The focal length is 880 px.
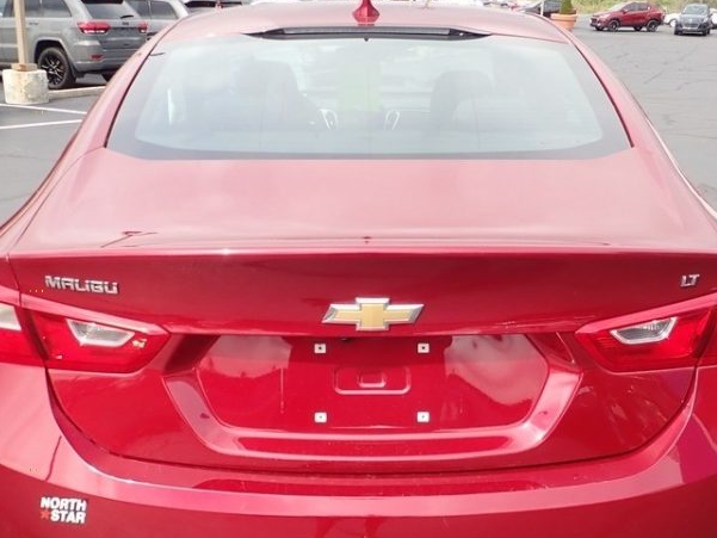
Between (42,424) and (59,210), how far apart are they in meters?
0.51

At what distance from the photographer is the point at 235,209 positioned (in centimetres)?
200

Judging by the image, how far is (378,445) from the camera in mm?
1862

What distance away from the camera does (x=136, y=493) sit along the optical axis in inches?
71.9

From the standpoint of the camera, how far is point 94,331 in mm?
1856

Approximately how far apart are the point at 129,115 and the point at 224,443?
1.16 metres

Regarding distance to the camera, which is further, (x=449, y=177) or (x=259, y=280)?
(x=449, y=177)

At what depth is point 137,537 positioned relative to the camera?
72.1 inches

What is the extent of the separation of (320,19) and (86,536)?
1924 mm

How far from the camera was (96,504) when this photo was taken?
6.03ft

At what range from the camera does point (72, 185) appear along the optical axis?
7.29 feet

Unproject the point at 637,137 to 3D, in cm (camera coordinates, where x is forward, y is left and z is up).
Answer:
(249, -78, 37)

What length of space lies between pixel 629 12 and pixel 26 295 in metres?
54.1

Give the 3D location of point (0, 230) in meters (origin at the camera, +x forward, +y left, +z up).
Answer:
(2.16, 0.87, 0.09)

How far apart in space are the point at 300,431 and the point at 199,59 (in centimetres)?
150

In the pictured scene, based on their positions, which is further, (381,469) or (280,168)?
(280,168)

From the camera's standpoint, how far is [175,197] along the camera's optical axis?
6.85ft

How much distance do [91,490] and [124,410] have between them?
179 millimetres

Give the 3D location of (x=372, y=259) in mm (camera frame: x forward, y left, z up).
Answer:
(1771, -29, 19)

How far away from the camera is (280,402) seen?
1.86 metres

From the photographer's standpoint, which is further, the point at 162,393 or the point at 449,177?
the point at 449,177
